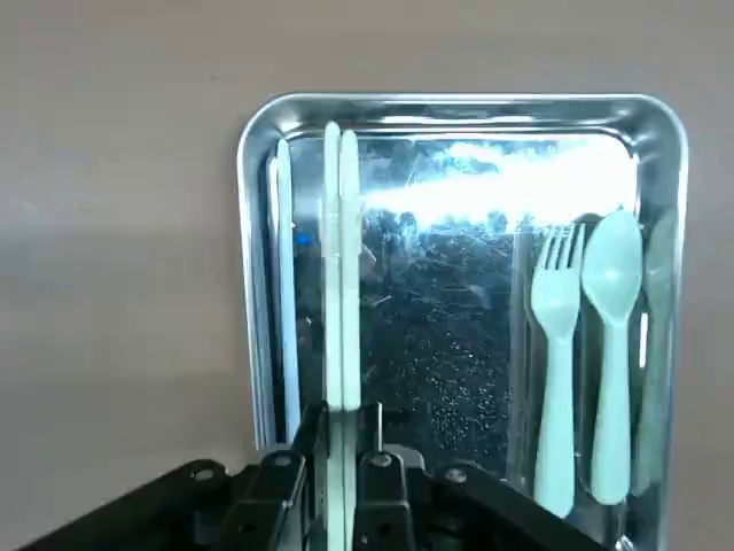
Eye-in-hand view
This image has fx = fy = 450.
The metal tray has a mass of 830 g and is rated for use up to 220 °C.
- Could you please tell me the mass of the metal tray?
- The metal tray has a mass of 830 g.
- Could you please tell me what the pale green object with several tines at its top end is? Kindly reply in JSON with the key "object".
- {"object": "fork"}
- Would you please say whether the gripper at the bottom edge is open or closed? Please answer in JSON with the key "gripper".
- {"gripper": "closed"}
- Can you tell how far the cutlery box at x=440, y=344 is from the camera?
- 22 centimetres.
- Compute the norm of the vector from the cutlery box at x=440, y=344 to the spot at x=342, y=277.
- 8 centimetres.
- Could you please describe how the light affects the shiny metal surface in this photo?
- A bright glare reflects off the upper part of the metal surface.
- depth from camera for the spot at x=342, y=277
- 16 centimetres.
